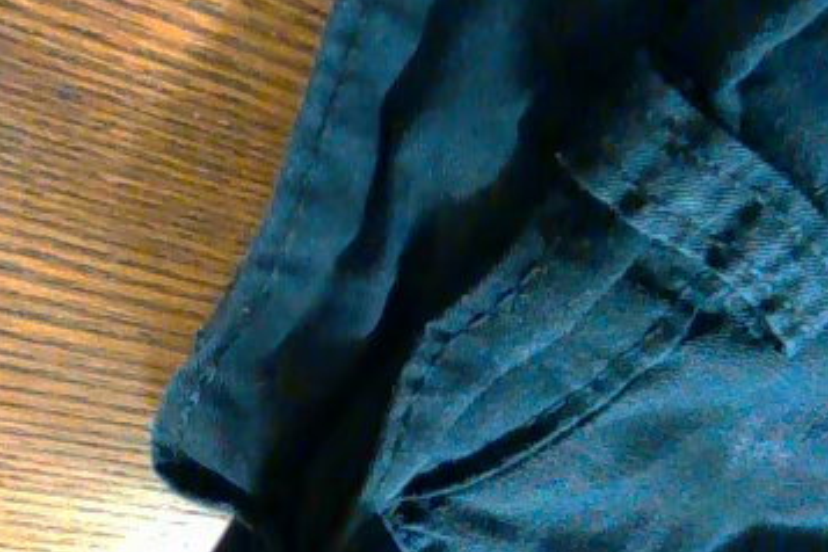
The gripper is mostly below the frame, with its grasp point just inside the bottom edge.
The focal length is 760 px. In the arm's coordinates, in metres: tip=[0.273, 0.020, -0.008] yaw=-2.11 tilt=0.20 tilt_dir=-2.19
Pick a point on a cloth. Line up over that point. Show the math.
Cloth: pixel (606, 416)
Spot straight below the gripper: (304, 533)
Gap right in the picture: about 0.039 m
Gap up in the picture: about 0.013 m
Picture right, in the arm's axes = (cos(yaw), sin(yaw)) = (cos(-2.11), sin(-2.11)) = (-0.513, -0.858)
Picture up, in the arm's axes = (-sin(yaw), cos(yaw)) = (0.858, -0.513)
Move = gap right * picture right + gap up * picture up = 0.039 * (-0.513, -0.858) + 0.013 * (0.858, -0.513) = (-0.009, -0.040) m
Target = tip + move = (0.273, 0.020) + (-0.009, -0.040) = (0.264, -0.020) m
Length of the move = sqrt((-0.009)^2 + (-0.040)^2) = 0.041 m
Already lined up (within 0.02 m)? 0.041 >= 0.02, so no
